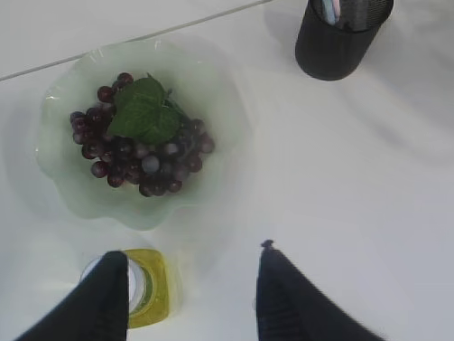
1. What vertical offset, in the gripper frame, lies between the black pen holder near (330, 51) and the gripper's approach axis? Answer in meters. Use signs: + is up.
0.015
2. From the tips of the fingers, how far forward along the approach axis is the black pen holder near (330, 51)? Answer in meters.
0.397
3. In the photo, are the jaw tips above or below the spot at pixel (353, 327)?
Above
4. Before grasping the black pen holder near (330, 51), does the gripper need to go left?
Nope
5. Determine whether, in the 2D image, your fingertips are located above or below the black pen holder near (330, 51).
Below
